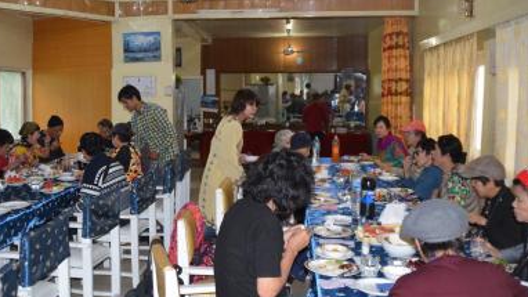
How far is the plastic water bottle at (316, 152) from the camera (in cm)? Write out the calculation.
Edges: (316, 135), (315, 164)
Actual size ≈ 31.7 cm
Apparent size = sqrt((316 - 315)^2 + (164 - 135)^2) = 29 px
Focal length ≈ 520 px
Distance from the camera = focal length * actual size / apparent size = 520 * 31.7 / 29 = 568.4 cm
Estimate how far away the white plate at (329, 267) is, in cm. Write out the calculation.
Edges: (306, 267), (358, 268)
Actual size ≈ 22.3 cm
Apparent size = sqrt((358 - 306)^2 + (268 - 267)^2) = 52 px
Distance from the camera = focal length * actual size / apparent size = 520 * 22.3 / 52 = 223.0 cm
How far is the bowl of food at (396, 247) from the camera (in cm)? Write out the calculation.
Edges: (383, 236), (411, 257)
Actual size ≈ 16.2 cm
Apparent size = sqrt((411 - 383)^2 + (257 - 236)^2) = 35 px
Distance from the camera = focal length * actual size / apparent size = 520 * 16.2 / 35 = 240.7 cm
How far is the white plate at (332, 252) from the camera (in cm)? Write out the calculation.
Edges: (315, 251), (353, 252)
Actual size ≈ 17.6 cm
Apparent size = sqrt((353 - 315)^2 + (252 - 251)^2) = 38 px
Distance from the camera = focal length * actual size / apparent size = 520 * 17.6 / 38 = 240.8 cm
